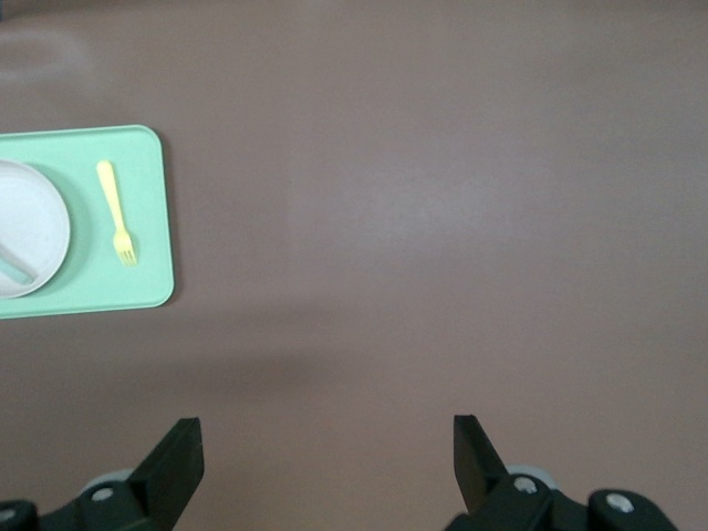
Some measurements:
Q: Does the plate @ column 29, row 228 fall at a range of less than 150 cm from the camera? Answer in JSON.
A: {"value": true}
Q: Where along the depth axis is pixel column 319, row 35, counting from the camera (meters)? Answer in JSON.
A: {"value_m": 0.622}
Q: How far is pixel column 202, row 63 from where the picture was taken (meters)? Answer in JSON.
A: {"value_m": 0.621}
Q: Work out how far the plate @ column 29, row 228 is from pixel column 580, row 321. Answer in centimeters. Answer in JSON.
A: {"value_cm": 83.0}
